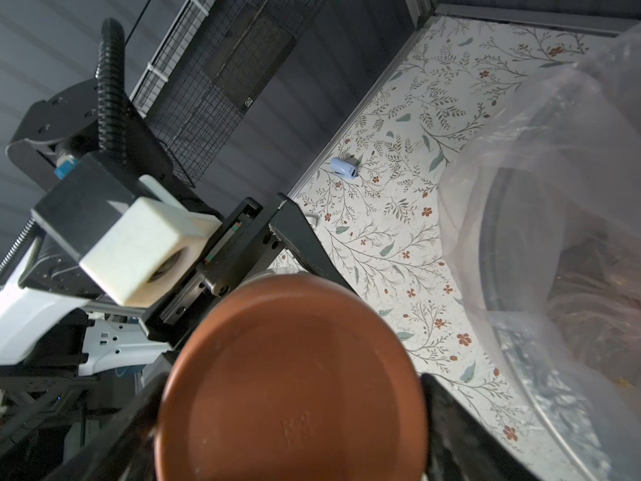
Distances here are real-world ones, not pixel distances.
What's the straight distance from the point at x=521, y=27 over to the point at x=556, y=434? Answer: approximately 60.9 cm
Along the viewing direction, how far away is the point at x=490, y=415? Answer: approximately 36.6 cm
Which is nearest the camera out of the point at x=556, y=434 and the point at x=204, y=334? Answer: the point at x=204, y=334
How far does the camera sit from the point at x=521, y=27? Answer: approximately 49.4 cm
Find the distance between the point at x=366, y=267 and the point at x=299, y=289. Answer: approximately 45.7 cm
